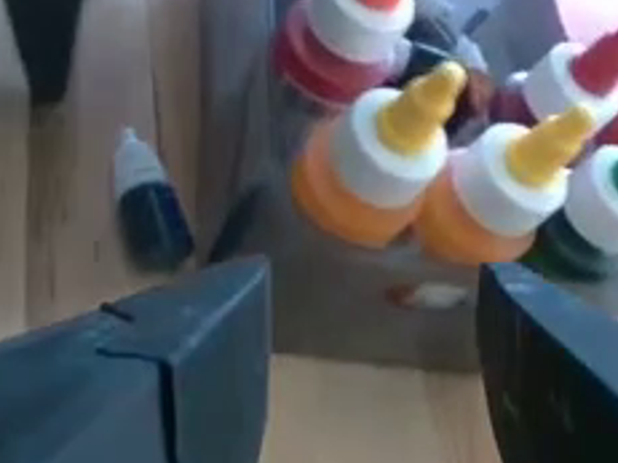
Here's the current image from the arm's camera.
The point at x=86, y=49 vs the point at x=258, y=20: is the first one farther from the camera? Yep.
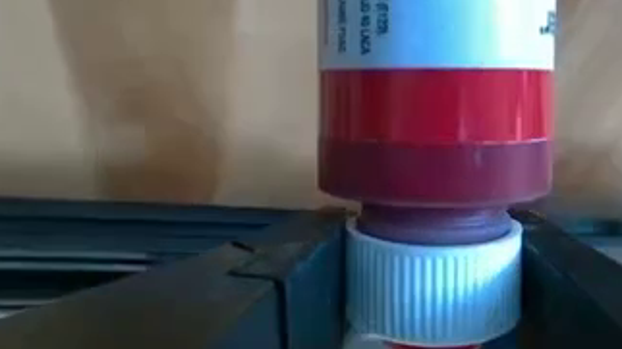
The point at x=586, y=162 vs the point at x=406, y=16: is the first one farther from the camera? Yep.
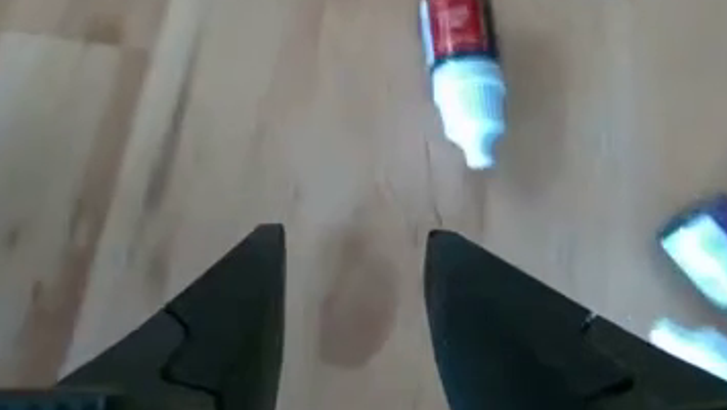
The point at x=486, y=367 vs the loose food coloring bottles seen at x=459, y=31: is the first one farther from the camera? Nope.
